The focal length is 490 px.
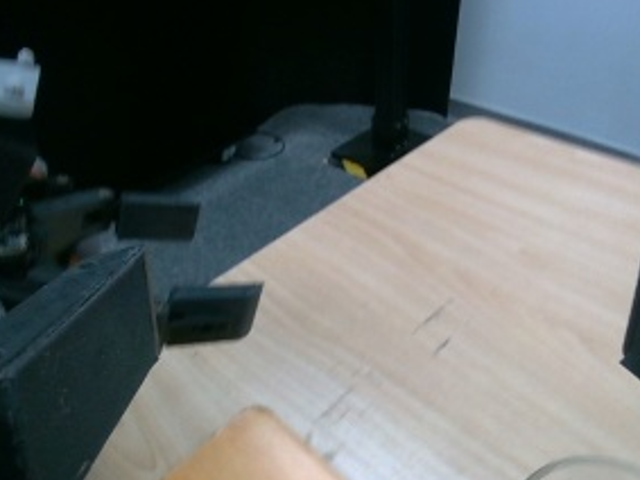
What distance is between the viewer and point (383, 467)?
262 mm

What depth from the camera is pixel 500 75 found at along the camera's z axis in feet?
5.28

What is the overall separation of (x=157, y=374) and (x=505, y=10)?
5.113 ft

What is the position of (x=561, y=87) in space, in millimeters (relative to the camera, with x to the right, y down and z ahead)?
(753, -475, 1475)

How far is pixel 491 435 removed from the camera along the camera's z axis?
10.58 inches

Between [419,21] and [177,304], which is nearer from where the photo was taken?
[177,304]

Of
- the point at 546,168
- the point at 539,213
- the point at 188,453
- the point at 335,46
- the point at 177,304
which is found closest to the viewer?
the point at 177,304

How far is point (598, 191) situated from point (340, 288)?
257 millimetres

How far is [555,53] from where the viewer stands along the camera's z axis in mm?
1435

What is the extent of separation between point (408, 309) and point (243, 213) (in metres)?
1.20

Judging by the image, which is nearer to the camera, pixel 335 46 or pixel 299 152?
pixel 335 46

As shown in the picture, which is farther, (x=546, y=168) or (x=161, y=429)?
(x=546, y=168)

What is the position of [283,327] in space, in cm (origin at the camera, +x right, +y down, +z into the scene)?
(-2.5, 6.0, 34.5)

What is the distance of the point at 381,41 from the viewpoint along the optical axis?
4.734 feet

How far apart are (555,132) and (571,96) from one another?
5.38 inches

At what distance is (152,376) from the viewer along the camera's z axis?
0.32 metres

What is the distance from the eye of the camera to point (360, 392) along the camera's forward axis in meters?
0.30

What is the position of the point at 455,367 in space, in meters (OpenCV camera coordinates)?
(0.085, 0.080, 0.305)

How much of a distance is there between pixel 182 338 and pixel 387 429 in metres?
0.14

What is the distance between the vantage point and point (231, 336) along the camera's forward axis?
200mm

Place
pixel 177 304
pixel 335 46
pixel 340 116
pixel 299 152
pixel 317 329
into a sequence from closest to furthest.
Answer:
pixel 177 304 → pixel 317 329 → pixel 335 46 → pixel 299 152 → pixel 340 116

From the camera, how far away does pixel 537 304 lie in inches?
13.28

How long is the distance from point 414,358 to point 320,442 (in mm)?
80
